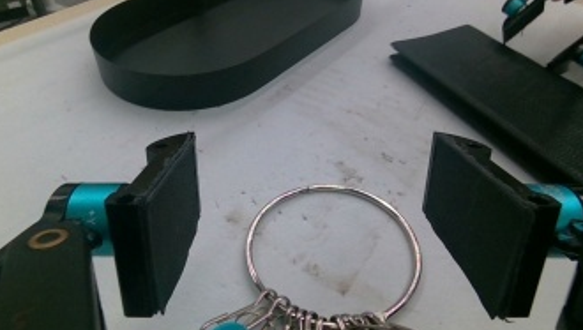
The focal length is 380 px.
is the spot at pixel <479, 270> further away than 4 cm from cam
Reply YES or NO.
YES
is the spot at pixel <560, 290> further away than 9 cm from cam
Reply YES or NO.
YES
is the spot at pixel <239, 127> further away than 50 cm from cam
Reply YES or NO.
NO
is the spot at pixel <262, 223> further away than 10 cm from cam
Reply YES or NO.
YES
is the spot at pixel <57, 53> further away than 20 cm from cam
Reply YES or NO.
YES
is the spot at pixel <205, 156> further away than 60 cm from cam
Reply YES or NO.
NO
